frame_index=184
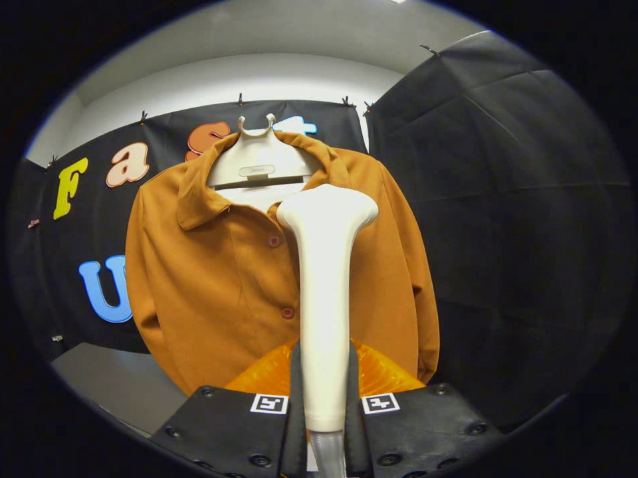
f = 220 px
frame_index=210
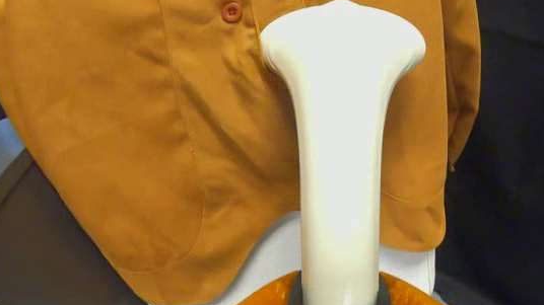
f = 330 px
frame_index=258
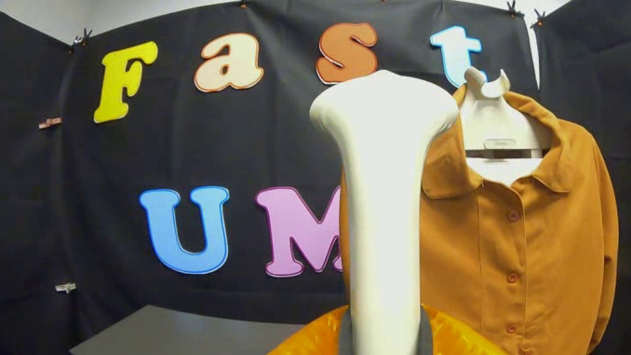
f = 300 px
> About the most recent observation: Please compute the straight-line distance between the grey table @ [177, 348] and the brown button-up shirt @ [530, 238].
Around 63 centimeters.
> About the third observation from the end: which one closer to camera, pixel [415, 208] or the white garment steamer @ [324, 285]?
The white garment steamer @ [324, 285].
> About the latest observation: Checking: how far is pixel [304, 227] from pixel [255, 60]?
Around 64 centimeters.
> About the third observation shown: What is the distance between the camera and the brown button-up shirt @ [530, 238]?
Around 32 centimeters.
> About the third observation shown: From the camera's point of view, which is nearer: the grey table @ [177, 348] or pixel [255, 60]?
The grey table @ [177, 348].
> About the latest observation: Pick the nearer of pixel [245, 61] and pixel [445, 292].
Pixel [445, 292].
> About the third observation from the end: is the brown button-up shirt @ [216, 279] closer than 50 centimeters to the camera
Yes.
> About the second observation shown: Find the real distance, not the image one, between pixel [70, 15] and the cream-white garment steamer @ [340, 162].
Around 22 centimeters.
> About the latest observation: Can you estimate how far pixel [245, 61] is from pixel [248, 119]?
Around 23 centimeters.
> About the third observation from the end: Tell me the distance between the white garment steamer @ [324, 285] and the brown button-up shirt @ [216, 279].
Around 17 centimeters.
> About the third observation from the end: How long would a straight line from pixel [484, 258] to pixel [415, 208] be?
Around 36 centimeters.
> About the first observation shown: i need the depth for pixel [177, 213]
Around 24 centimeters.
